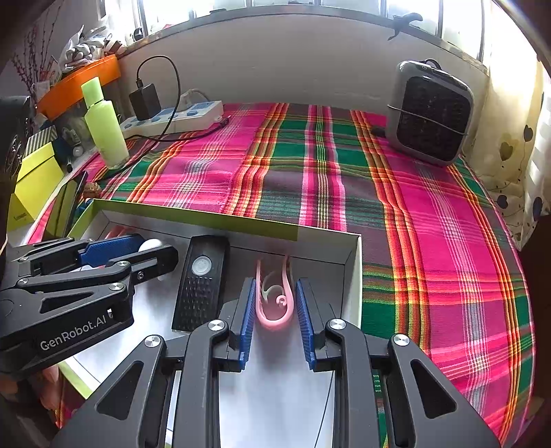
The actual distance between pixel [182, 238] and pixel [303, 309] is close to 0.118 metres.
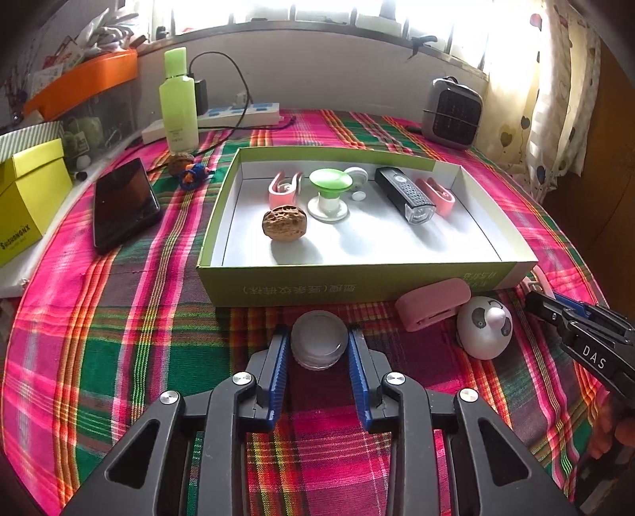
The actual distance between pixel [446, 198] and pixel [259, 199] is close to 0.179 metres.
